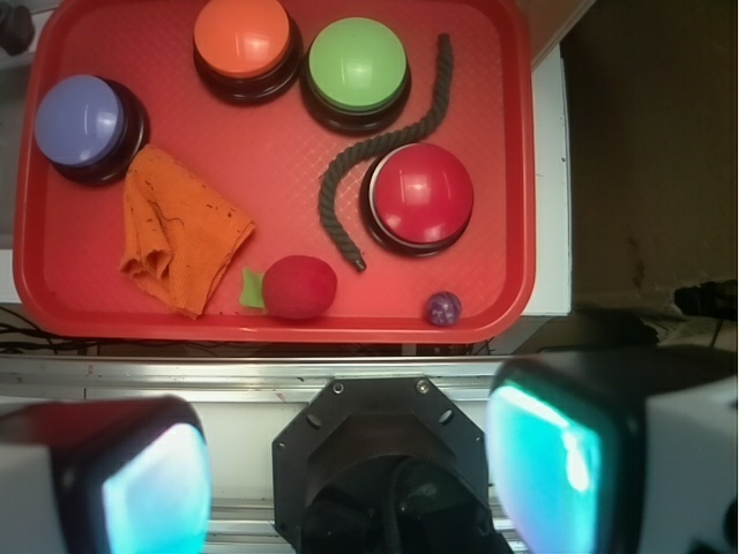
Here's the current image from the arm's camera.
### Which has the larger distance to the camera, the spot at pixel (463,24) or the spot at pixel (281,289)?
The spot at pixel (463,24)

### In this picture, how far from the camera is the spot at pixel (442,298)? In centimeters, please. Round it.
Roughly 29 centimeters

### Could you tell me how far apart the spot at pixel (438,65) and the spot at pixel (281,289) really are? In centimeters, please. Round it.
Roughly 22 centimeters

